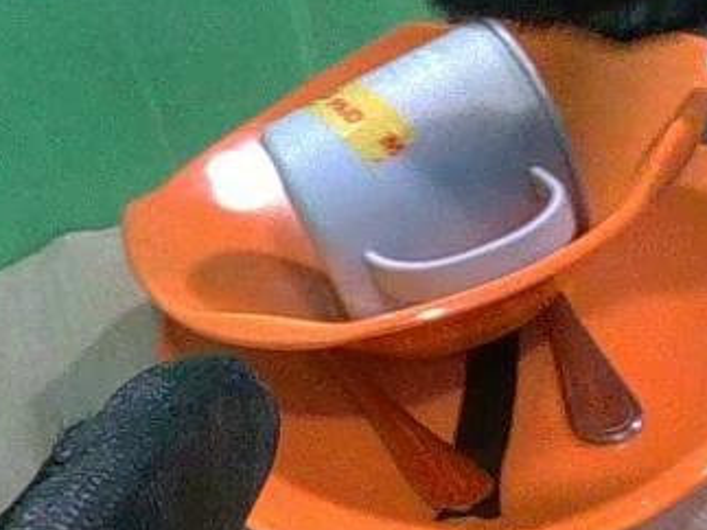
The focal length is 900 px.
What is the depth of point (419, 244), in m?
0.244
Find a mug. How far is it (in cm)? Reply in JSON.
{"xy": [430, 182], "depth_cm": 24.3}
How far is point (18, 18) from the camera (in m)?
0.357
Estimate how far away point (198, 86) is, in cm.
40.4
